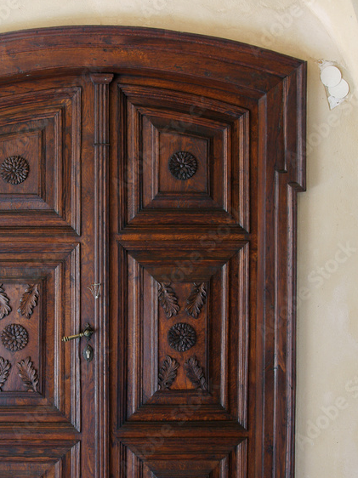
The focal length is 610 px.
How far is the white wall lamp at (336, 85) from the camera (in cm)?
278.3
